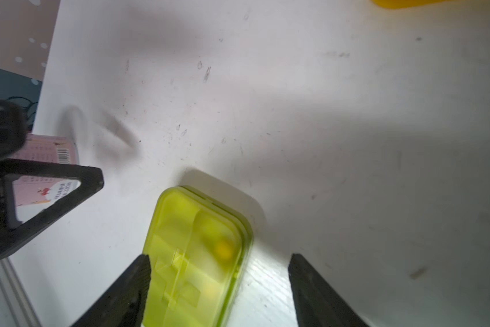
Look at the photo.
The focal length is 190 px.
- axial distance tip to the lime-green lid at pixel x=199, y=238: 0.023m
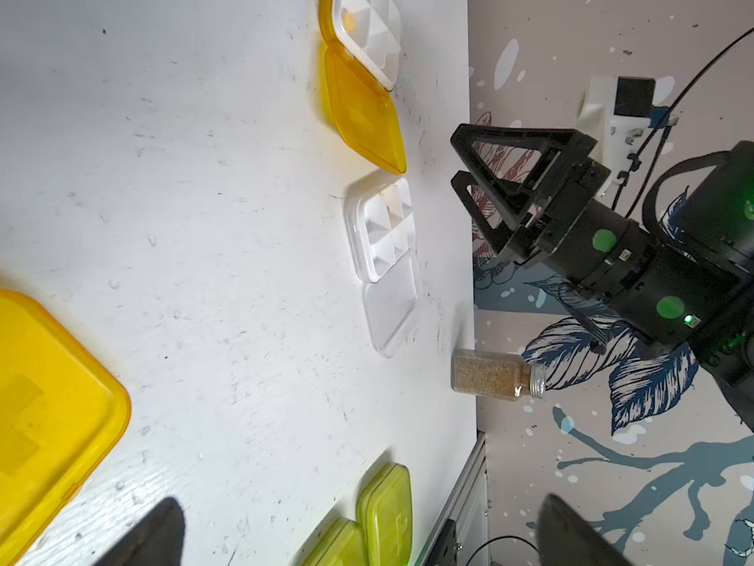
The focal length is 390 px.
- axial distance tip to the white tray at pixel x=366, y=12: 0.290m
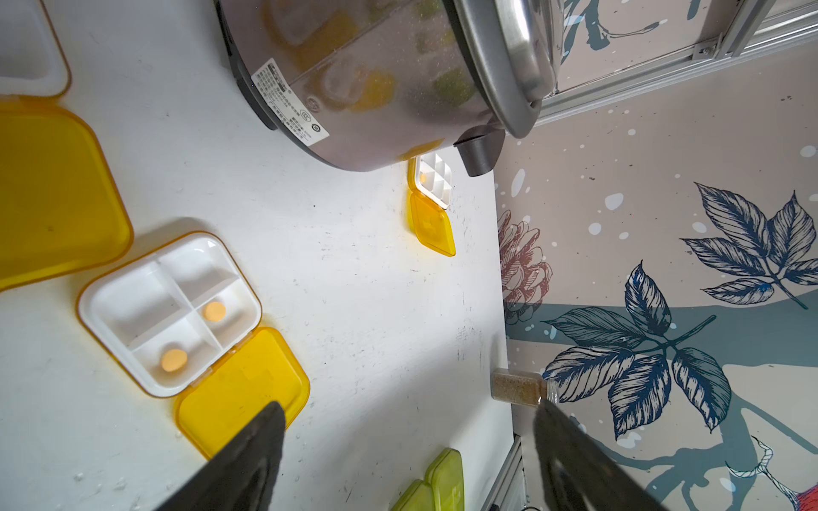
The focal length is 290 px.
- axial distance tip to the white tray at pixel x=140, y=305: 0.062m
